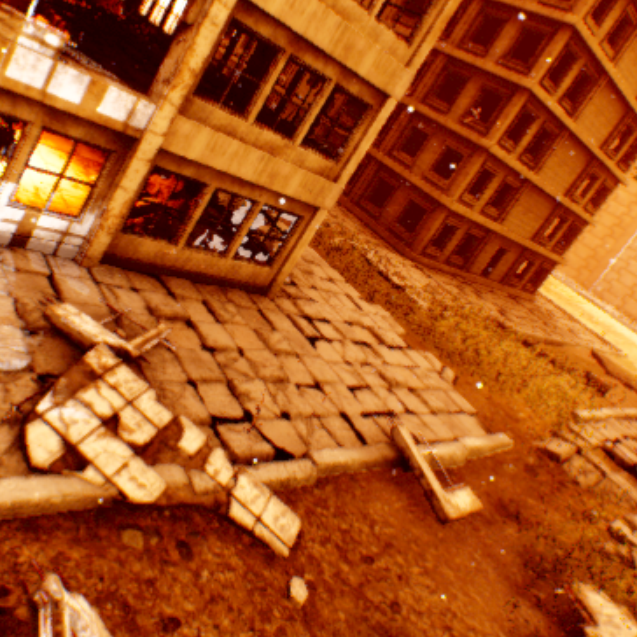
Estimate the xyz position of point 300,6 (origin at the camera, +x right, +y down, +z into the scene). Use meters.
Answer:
(-0.33, -5.67, 9.37)

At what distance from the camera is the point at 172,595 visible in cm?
625

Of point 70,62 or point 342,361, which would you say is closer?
point 70,62

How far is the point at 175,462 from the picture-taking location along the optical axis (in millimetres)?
7536

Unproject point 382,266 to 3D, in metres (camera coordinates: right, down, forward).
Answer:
(2.53, -2.23, 22.78)

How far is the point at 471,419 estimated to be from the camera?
1508 cm

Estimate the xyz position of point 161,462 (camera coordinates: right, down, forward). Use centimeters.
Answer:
(-201, 177, 739)

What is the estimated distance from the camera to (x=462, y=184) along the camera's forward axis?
26081 mm

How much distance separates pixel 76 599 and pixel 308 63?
942cm

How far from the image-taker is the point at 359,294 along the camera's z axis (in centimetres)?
1865

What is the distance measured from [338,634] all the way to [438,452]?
5.44 m

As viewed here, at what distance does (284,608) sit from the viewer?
6988 mm

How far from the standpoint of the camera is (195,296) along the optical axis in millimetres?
11820

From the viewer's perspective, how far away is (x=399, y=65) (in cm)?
1163

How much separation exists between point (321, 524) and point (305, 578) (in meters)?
1.05

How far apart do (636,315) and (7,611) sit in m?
61.9

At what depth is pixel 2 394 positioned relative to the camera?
6.80 metres

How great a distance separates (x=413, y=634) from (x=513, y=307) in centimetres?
2672

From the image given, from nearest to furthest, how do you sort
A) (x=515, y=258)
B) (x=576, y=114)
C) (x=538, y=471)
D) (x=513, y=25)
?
(x=538, y=471) → (x=513, y=25) → (x=576, y=114) → (x=515, y=258)

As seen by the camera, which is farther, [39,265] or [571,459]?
[571,459]

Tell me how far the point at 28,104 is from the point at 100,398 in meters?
4.66

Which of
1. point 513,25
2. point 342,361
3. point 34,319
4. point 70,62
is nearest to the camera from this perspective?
point 34,319

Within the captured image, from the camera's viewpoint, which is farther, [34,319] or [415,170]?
[415,170]
